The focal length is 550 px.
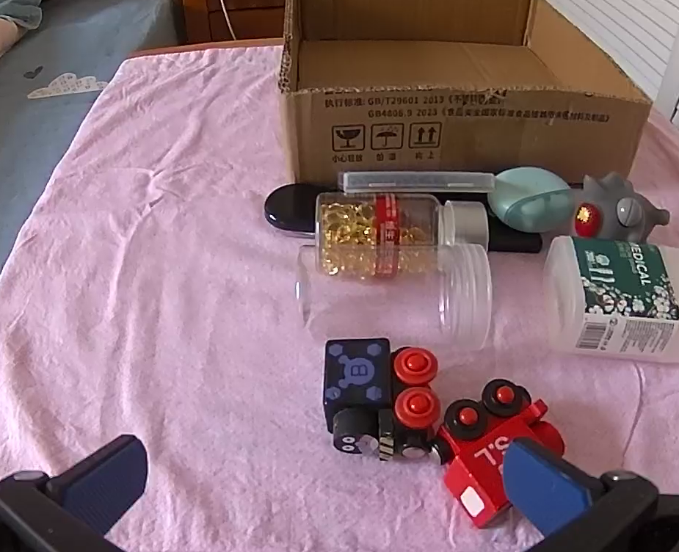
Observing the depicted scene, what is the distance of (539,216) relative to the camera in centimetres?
32.2

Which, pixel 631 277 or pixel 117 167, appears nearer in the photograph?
pixel 631 277

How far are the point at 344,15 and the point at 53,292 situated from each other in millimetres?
384

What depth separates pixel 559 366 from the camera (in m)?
0.273

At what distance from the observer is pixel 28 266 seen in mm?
326

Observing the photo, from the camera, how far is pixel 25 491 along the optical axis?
81 mm

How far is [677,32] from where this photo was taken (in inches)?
25.22

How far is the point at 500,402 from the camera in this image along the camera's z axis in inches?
8.86

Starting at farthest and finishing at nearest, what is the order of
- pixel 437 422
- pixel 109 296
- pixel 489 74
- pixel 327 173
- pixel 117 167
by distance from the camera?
pixel 489 74, pixel 117 167, pixel 327 173, pixel 109 296, pixel 437 422

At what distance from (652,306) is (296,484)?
0.642ft

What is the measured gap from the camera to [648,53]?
0.782 metres

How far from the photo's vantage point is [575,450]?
9.35 inches

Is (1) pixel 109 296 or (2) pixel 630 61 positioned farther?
(2) pixel 630 61

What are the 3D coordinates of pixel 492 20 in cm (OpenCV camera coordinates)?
(16.2, -27.0, 51.7)

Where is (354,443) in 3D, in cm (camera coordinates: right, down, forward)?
(0.6, 7.2, 22.7)

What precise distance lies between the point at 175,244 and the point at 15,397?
0.139m

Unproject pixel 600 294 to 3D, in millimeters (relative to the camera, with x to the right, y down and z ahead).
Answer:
(131, 8, 252)

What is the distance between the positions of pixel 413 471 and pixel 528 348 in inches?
3.82

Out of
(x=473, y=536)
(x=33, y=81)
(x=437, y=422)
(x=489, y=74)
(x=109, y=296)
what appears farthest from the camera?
(x=33, y=81)

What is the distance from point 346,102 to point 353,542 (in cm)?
24.1

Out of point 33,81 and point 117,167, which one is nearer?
point 117,167

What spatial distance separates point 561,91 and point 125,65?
443 mm

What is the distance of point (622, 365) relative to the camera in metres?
0.273
